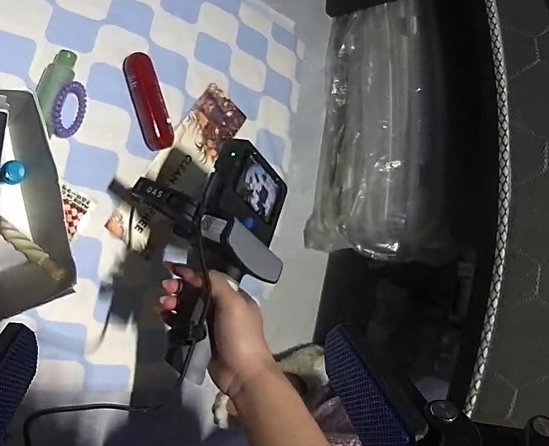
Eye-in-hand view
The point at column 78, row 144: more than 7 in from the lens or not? Yes.
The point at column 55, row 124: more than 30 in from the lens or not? No.
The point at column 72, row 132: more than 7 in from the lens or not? Yes.
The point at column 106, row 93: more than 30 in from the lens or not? No.
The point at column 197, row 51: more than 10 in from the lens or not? Yes.
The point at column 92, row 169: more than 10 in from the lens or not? Yes.
